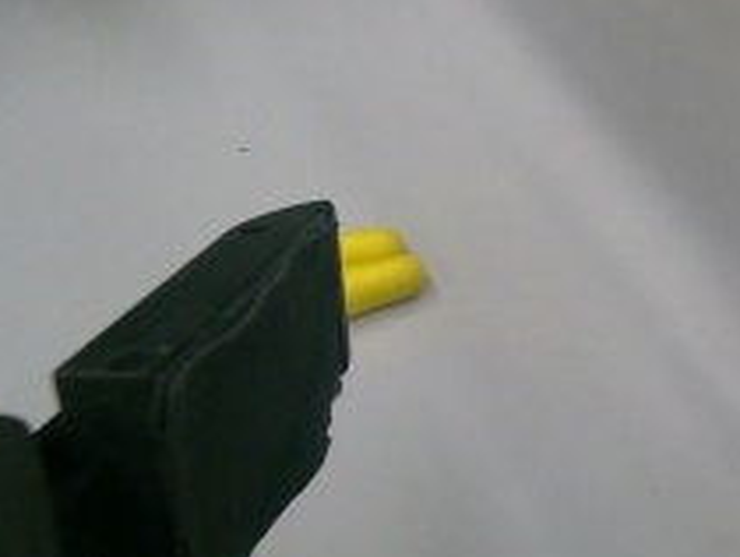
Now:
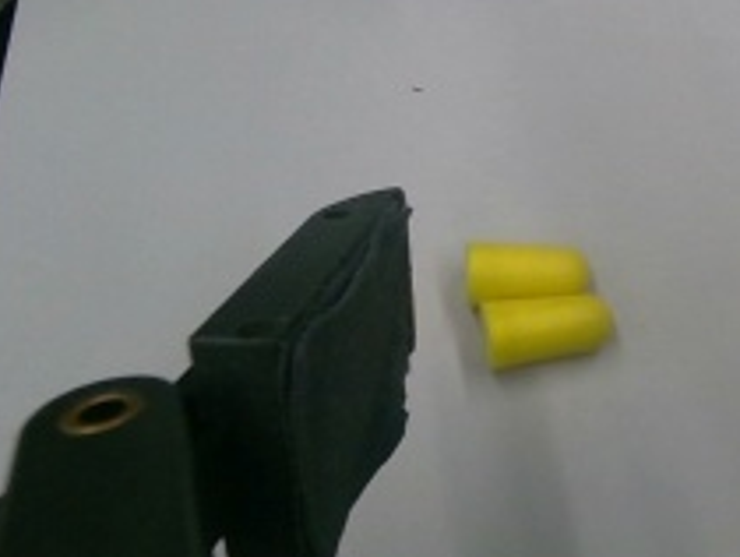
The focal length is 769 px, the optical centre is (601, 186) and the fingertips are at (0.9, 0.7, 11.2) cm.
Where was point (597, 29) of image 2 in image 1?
[383, 88]
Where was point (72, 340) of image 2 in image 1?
out of view
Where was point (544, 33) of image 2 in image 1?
[340, 96]
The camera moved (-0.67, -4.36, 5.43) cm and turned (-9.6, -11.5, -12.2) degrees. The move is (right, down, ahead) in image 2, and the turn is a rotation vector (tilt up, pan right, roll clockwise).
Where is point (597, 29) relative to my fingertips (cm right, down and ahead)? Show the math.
Same point in image 1: (383, 88)
Lens distortion: small
With the camera's turn undone = (383, 88) rotated by (9.6, 11.5, 12.2) degrees = (576, -69)
Parallax in y = -69 − 29 = -98 px
Pixels from centre = -69 − 186 = -255 px
Depth = (focal length × move down − pixels from centre × move ahead) / parallax = (769 × (-4.36) − (-255) × 5.43) / (-98) = (-3352.84 − (-1384.65)) / (-98) = -1968.19 / (-98) = 20.1 cm
Right of the camera = (x − centre x) × depth / focal length = (597 − 601) × 20.1 / 769 = -0.1 cm
Down from the camera = (y − centre y) × depth / focal length = (29 − 186) × 20.1 / 769 = -4.1 cm
From the fingertips = (right, down, depth) − fingertips = (-0.1, -4.1, 20.1) − (0.9, 0.7, 11.2) = (-1.0, -4.8, 8.9) cm
Between the fingers? no
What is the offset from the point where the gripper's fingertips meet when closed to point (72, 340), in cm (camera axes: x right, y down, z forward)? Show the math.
Same point in image 1: out of view, so can't triangulate
Estimated depth ≈ 13.9 cm
Right of the camera = (x − centre x) × depth / focal length = (72 − 601) × 13.9 / 769 = -9.6 cm
Down from the camera = (y − centre y) × depth / focal length = (340 − 186) × 13.9 / 769 = 2.8 cm
From the fingertips = (right, down, depth) − fingertips = (-9.6, 2.8, 13.9) − (0.9, 0.7, 11.2) = (-10.5, 2.1, 2.7) cm
Between the fingers? no
